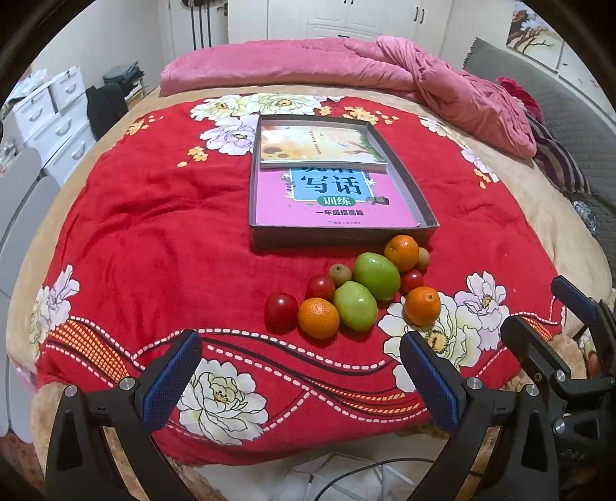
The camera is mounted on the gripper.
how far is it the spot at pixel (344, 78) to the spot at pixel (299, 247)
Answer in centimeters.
Around 71.1 cm, point to point.

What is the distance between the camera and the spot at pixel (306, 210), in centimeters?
It's 29.0 cm away.

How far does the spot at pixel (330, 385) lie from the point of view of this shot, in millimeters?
About 193 mm from the camera.

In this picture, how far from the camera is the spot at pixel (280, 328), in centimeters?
Its depth is about 21.3 cm.

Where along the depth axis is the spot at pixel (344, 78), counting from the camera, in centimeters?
60.7 cm.

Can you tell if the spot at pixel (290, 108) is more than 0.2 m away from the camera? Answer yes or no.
Yes

